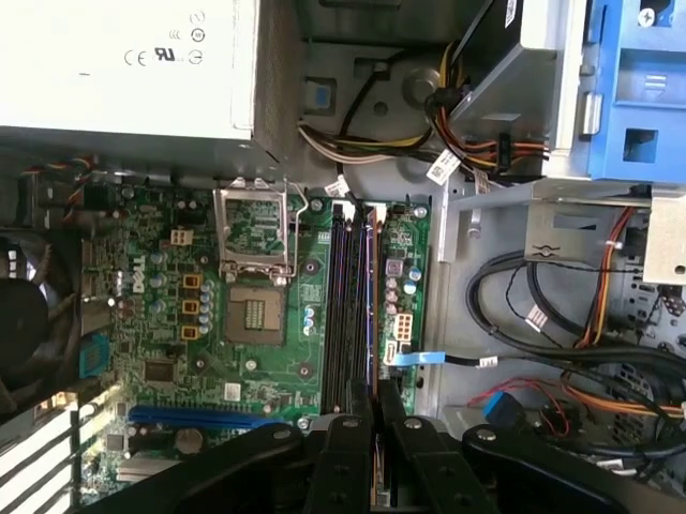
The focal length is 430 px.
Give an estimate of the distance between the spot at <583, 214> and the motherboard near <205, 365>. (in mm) 268 mm
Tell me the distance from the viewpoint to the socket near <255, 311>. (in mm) 298 mm
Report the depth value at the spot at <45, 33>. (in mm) 148 mm
